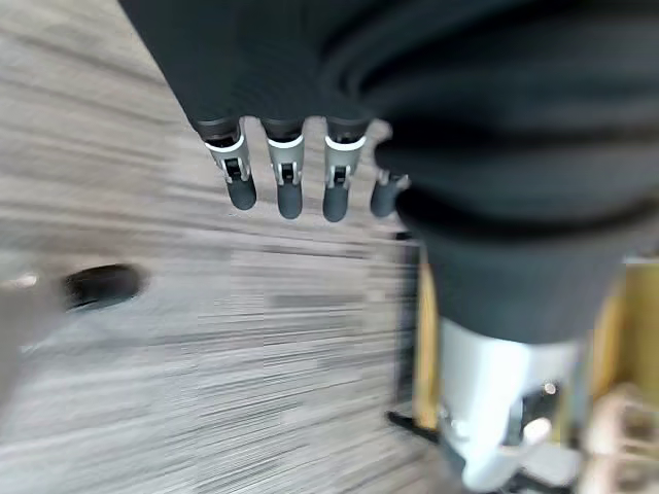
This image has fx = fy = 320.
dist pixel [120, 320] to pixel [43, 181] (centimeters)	23.5
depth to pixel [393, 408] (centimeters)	96.2
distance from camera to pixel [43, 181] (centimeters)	46.2
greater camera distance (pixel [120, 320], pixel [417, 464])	pixel [417, 464]
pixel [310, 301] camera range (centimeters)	76.5
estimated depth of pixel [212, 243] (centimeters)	61.5
